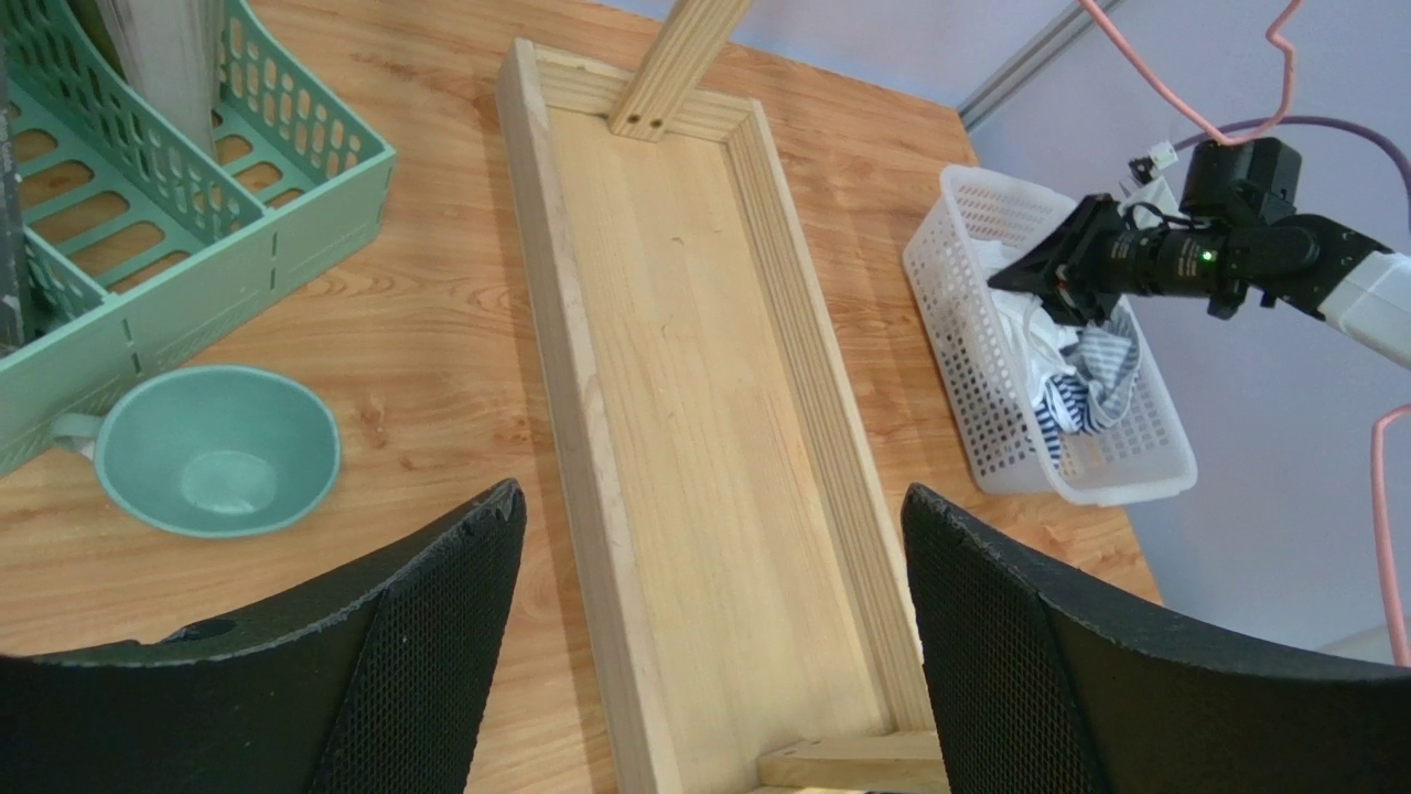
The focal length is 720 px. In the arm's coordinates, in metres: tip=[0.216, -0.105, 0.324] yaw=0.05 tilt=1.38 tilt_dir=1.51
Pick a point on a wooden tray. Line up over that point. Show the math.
Wooden tray: at (695, 365)
Where the gripper would land: (427, 663)
Error right in the image: about 0.160 m
Error up in the image: about 0.236 m
Image right, in the arm's axes = (cos(yaw), sin(yaw)) = (cos(0.05), sin(0.05)) = (0.999, 0.050)
Image up, in the arm's axes = (-sin(yaw), cos(yaw)) = (-0.050, 0.999)
Move = error right * image right + error up * image up = 0.160 * (0.999, 0.050) + 0.236 * (-0.050, 0.999) = (0.148, 0.244) m
Target = tip + move = (0.216, -0.105) + (0.148, 0.244) = (0.364, 0.139) m
Length of the move = sqrt(0.148^2 + 0.244^2) = 0.285 m
Already lined up (within 0.02 m)? 0.285 >= 0.02, so no
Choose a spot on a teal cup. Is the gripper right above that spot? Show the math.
Teal cup: at (216, 450)
Where the gripper would land: (427, 663)
Error right in the image: about -0.127 m
Error up in the image: about 0.096 m
Image right, in the arm's axes = (cos(yaw), sin(yaw)) = (cos(0.05), sin(0.05)) = (0.999, 0.050)
Image up, in the arm's axes = (-sin(yaw), cos(yaw)) = (-0.050, 0.999)
Move = error right * image right + error up * image up = -0.127 * (0.999, 0.050) + 0.096 * (-0.050, 0.999) = (-0.132, 0.090) m
Target = tip + move = (0.216, -0.105) + (-0.132, 0.090) = (0.084, -0.015) m
Length of the move = sqrt((-0.132)^2 + 0.090^2) = 0.160 m
Lined up (within 0.02 m)? 0.160 >= 0.02, so no
